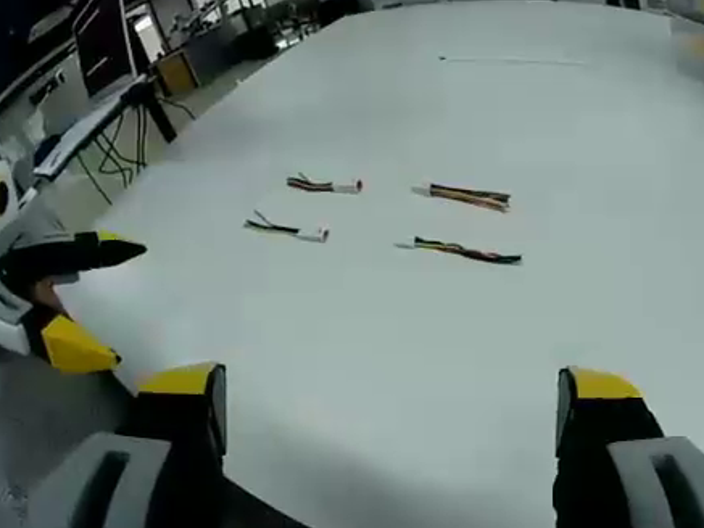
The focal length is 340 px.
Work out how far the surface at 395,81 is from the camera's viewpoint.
17.8 inches.
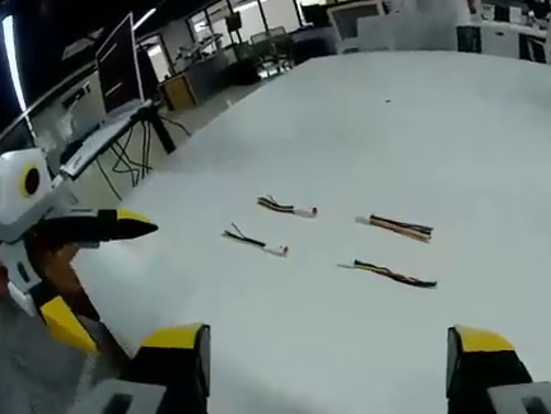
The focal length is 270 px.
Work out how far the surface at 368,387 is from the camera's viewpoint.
6.0 inches.
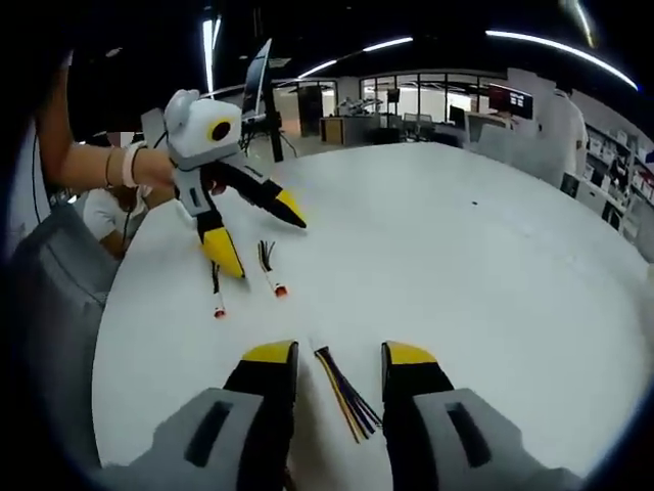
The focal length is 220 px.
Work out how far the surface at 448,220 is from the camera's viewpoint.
10.7 inches.
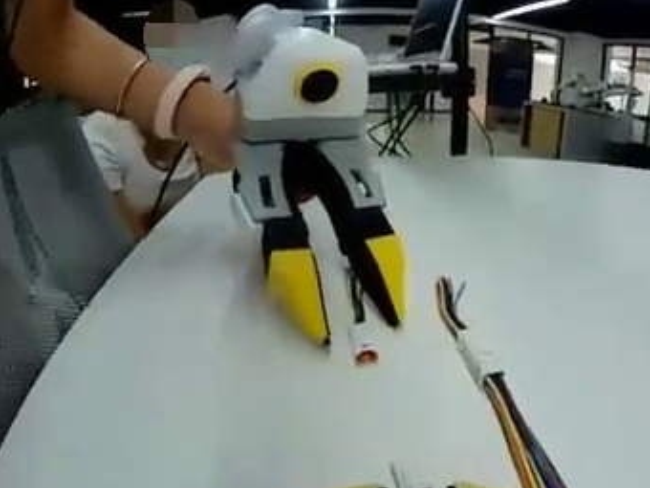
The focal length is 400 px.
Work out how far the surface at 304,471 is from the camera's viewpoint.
5.0 inches.
